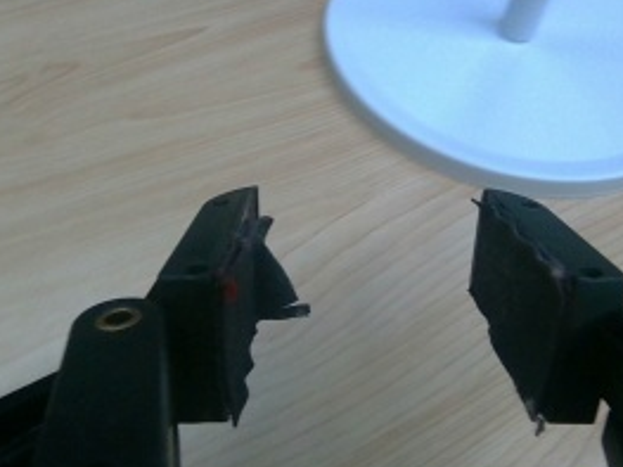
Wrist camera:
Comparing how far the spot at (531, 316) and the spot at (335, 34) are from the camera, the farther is the spot at (335, 34).
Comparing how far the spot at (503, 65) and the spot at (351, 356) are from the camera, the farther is the spot at (503, 65).
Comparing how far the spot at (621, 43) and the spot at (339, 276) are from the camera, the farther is the spot at (621, 43).
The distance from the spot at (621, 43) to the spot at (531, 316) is 0.26m.
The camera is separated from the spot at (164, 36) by 0.29m.
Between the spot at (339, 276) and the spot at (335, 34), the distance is 0.14m.
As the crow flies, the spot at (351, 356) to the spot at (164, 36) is 0.21m.
